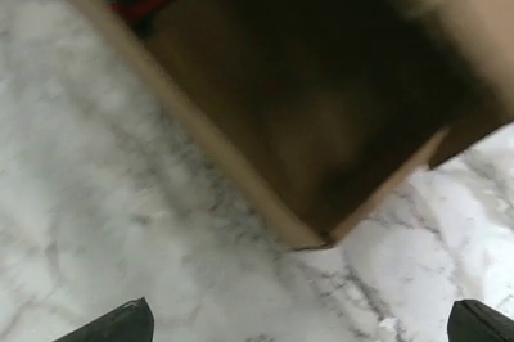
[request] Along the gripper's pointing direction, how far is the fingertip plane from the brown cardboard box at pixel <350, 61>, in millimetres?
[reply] Approx. 138 millimetres.
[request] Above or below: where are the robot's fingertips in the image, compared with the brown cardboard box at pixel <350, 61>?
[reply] The robot's fingertips appear below the brown cardboard box at pixel <350, 61> in the image.
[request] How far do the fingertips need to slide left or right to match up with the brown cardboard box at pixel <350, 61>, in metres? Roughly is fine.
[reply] 0.02 metres right, more or less.
